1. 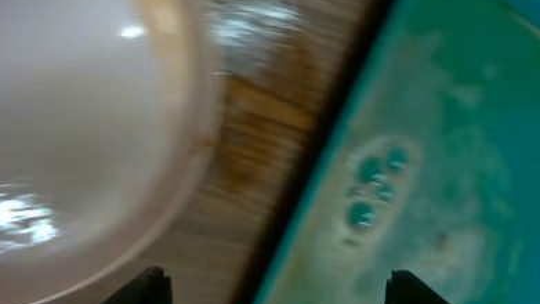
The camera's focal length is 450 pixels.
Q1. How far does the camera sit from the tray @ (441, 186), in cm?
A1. Around 26.0 cm.

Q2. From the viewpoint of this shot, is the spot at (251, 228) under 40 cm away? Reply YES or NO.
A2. YES.

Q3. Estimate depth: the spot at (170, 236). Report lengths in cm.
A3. Around 22.0 cm.

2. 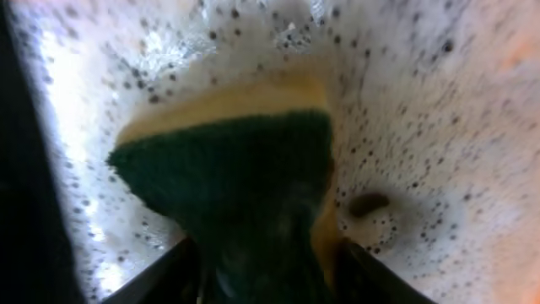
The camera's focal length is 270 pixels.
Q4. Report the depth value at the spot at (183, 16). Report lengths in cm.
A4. Around 7.3 cm.

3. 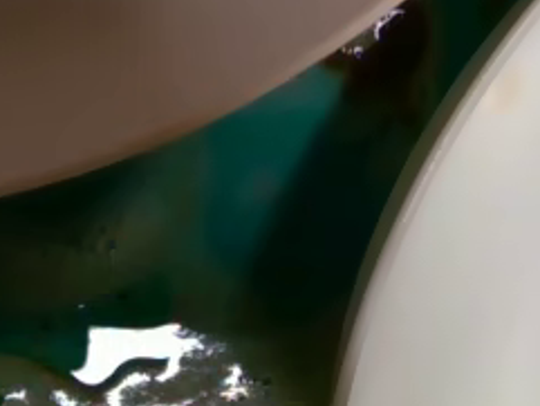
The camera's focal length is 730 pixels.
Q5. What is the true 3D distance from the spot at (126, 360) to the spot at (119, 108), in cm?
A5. Around 4.4 cm.

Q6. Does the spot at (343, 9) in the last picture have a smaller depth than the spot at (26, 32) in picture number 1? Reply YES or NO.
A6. YES.

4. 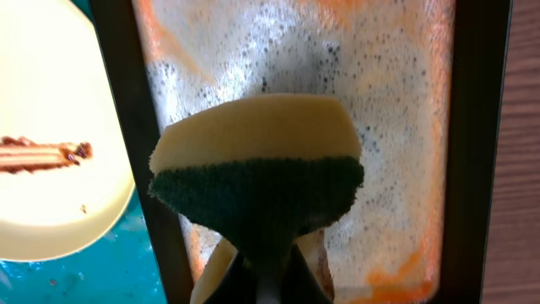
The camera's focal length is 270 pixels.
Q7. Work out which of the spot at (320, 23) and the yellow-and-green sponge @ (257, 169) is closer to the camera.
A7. The yellow-and-green sponge @ (257, 169).

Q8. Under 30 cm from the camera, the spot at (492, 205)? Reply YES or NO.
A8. YES.

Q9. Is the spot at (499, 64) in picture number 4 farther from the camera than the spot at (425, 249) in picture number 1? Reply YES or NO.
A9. NO.

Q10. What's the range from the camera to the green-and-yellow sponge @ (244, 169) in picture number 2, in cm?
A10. Around 6.5 cm.

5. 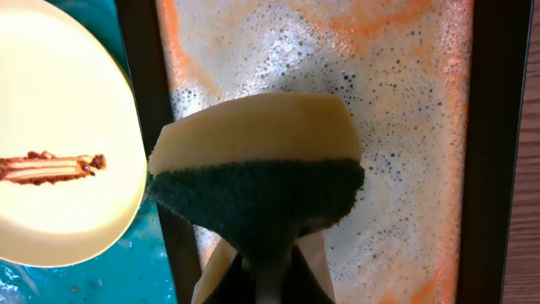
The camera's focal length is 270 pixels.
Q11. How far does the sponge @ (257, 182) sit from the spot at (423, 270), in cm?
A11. Around 17.3 cm.

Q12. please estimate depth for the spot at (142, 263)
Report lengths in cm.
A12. Around 21.8 cm.

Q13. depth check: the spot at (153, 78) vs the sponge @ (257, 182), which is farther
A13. The spot at (153, 78).

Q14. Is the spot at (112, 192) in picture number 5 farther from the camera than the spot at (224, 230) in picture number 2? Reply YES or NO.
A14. YES.

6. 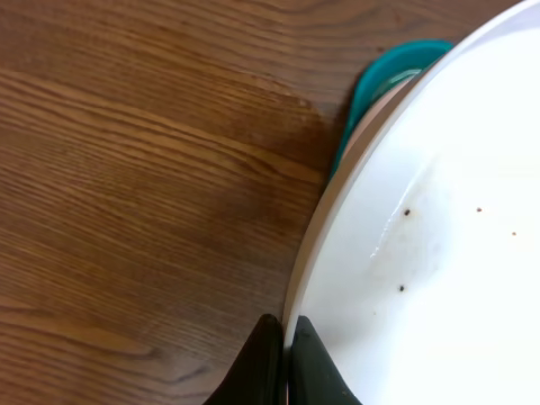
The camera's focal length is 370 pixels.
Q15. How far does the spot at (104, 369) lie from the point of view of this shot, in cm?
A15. Around 27.0 cm.

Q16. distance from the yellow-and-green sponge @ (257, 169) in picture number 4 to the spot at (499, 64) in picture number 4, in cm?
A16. Around 13.1 cm.

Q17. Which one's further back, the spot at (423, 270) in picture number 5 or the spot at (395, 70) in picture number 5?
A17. The spot at (423, 270) in picture number 5.

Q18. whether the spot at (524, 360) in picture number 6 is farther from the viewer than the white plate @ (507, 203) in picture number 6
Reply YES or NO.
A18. YES.

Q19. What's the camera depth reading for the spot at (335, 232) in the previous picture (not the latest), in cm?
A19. Around 18.4 cm.

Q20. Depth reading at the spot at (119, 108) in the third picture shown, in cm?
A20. Around 7.6 cm.

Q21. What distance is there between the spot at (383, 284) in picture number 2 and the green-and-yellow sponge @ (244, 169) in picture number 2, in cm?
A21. Around 4.1 cm.

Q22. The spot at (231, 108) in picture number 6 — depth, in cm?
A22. Around 25.9 cm.

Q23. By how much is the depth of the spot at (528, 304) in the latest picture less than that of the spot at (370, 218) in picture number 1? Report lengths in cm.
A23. 11.3 cm.

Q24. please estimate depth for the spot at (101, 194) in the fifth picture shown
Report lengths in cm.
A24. Around 20.4 cm.

